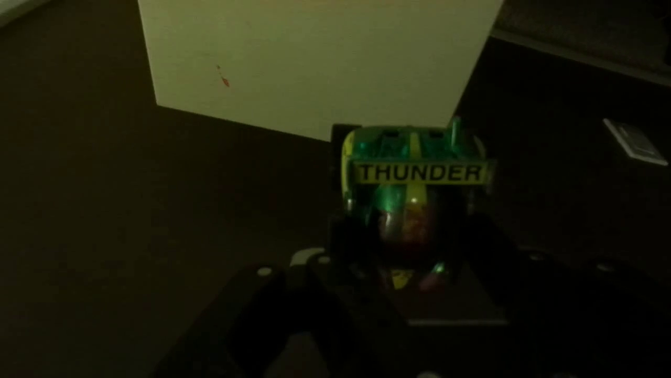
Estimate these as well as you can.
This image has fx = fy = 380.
[request] Which is nearer to the camera, would you say: the small green car at 414,173 or the table at 314,63?
[reply] the small green car
[request] Which is nearer to the camera, would you say: the spot at pixel 151,244 or the spot at pixel 168,27?
[reply] the spot at pixel 168,27
[request] Which is nearer to the camera, would you say: the spot at pixel 375,312 or the spot at pixel 608,214?
[reply] the spot at pixel 375,312
[request] Which is nearer to the camera, would you say: the spot at pixel 372,66 or the spot at pixel 185,259?
[reply] the spot at pixel 372,66
